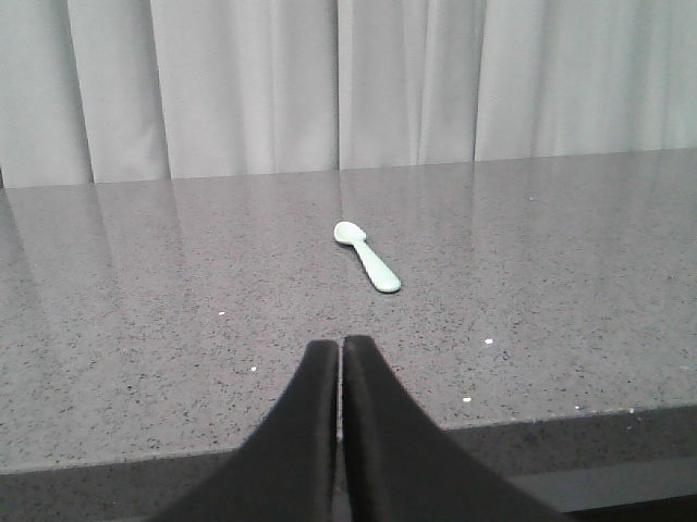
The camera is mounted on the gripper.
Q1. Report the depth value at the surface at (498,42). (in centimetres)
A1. Looks like 85.7 centimetres.

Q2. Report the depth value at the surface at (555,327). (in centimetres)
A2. Looks like 39.2 centimetres.

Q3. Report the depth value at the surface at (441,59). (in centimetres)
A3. Looks like 85.7 centimetres.

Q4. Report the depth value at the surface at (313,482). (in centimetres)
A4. Looks like 6.7 centimetres.

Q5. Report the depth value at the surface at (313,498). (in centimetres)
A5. Looks like 6.3 centimetres.

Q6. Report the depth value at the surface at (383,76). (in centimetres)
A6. Looks like 87.0 centimetres.

